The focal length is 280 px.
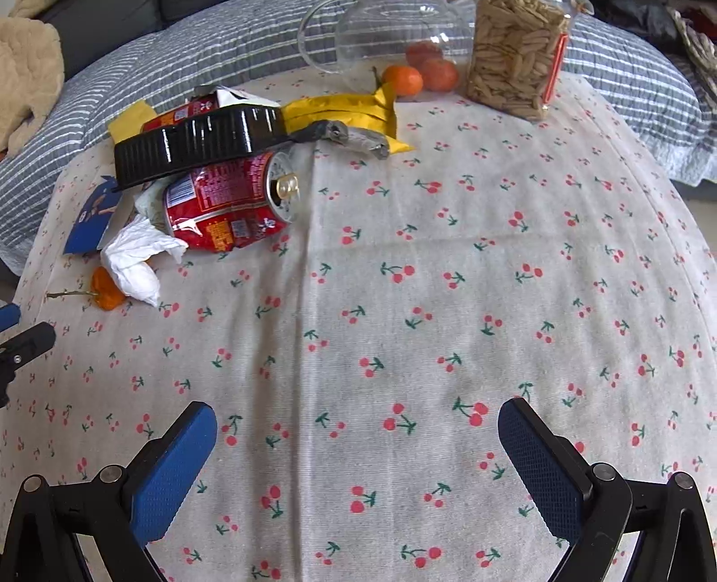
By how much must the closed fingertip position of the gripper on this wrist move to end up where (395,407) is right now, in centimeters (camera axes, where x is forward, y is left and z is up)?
(2.4, -1.6, -1.5)

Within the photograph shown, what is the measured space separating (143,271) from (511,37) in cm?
33.5

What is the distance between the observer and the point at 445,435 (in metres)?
0.14

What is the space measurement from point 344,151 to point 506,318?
17.0 cm

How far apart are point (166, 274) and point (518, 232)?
24.4 cm

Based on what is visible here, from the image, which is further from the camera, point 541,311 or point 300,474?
point 541,311

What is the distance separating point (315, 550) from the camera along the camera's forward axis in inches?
4.84

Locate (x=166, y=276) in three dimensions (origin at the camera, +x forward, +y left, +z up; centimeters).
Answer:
(20.9, 13.9, 1.8)

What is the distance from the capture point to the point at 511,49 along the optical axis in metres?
0.20

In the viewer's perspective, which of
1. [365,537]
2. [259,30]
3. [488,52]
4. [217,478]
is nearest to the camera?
[365,537]

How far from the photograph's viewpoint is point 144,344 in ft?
0.61

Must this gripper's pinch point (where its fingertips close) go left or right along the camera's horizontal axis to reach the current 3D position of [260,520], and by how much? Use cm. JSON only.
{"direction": "left", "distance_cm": 5.1}

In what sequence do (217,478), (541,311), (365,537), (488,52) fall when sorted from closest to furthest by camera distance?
1. (365,537)
2. (217,478)
3. (541,311)
4. (488,52)

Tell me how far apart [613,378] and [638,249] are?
0.365ft

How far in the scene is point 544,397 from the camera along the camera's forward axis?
14.7 centimetres

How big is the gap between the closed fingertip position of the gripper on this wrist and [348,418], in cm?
3.2

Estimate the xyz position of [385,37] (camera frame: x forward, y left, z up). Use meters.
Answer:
(0.219, -0.023, 0.230)

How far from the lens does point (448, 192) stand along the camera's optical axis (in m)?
0.21

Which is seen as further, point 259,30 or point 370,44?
point 259,30

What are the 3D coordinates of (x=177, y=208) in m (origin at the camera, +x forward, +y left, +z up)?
(0.180, 0.115, 0.058)

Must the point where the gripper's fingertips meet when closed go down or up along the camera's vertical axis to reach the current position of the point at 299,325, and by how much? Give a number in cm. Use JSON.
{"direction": "up", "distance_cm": 2.3}

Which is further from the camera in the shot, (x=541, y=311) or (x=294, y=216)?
(x=294, y=216)

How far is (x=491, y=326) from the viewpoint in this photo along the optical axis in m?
0.17

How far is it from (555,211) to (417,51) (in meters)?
0.18

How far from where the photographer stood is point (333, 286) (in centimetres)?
18.6

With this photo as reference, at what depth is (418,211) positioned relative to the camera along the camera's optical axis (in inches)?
8.09

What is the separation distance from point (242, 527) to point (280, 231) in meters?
0.18
